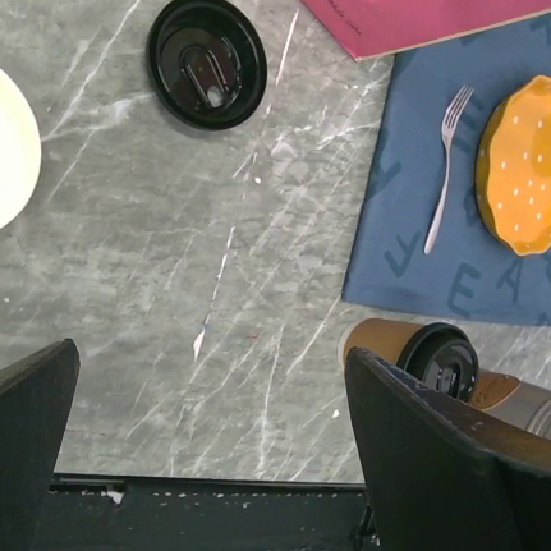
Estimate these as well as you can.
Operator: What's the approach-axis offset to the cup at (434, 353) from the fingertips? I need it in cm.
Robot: 13.7 cm
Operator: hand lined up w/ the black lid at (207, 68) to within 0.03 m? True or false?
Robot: false
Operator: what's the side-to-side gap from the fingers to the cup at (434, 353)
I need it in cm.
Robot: 16.6 cm to the right
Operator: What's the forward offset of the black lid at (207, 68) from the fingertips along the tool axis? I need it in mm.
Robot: 277 mm
